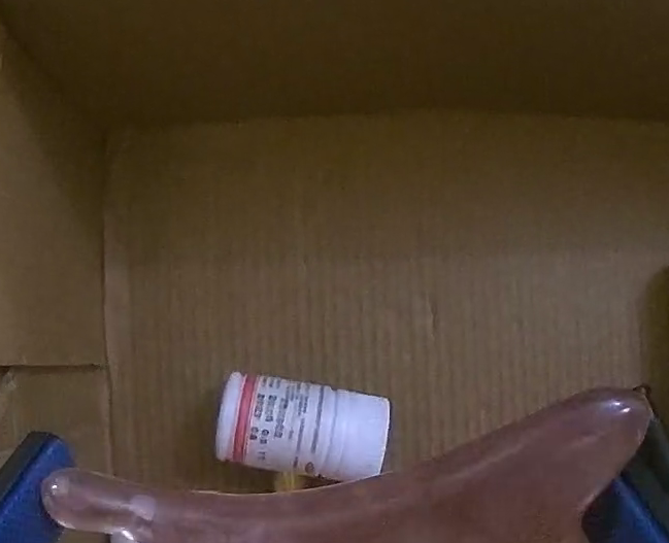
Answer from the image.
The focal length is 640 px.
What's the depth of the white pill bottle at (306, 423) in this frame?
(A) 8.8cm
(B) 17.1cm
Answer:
B
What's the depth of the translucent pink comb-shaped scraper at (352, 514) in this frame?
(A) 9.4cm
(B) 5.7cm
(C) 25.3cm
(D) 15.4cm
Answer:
A
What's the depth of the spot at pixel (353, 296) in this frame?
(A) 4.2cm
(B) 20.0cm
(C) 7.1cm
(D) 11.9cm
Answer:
B
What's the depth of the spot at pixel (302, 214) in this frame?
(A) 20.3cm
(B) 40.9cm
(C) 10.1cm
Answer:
A
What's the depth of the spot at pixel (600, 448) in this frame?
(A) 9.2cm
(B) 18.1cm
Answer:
A
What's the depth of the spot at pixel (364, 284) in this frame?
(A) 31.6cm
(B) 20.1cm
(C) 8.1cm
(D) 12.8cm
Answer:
B
